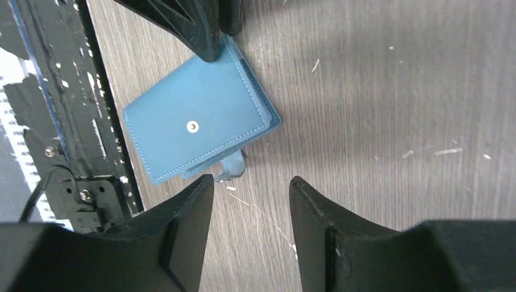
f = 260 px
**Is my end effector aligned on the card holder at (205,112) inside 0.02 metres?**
no

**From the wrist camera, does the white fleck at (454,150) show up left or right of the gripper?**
right

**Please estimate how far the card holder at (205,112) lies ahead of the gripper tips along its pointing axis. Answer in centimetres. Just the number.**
5.7

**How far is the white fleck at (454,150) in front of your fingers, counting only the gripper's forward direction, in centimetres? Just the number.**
3.7

